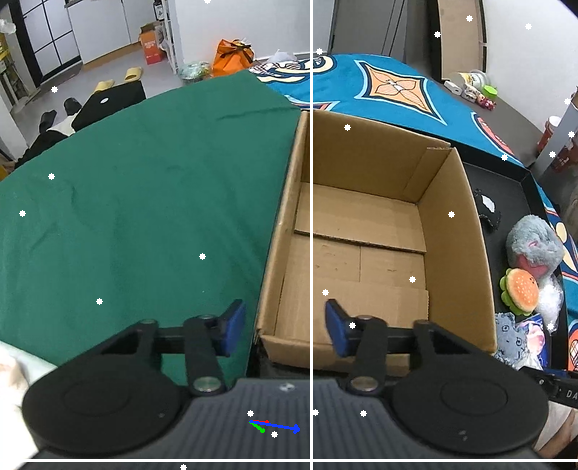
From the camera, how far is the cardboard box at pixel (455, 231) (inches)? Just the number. 8.1
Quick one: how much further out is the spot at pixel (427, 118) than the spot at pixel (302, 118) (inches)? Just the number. 7.4
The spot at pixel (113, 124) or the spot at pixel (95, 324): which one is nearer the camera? spot at pixel (95, 324)
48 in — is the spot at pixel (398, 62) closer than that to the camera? Yes
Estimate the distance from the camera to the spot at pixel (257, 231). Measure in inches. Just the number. 11.2
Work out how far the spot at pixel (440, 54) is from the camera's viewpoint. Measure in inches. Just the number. 21.3
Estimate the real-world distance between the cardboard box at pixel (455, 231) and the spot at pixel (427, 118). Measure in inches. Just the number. 12.9
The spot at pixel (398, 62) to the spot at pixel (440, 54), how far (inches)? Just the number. 6.9
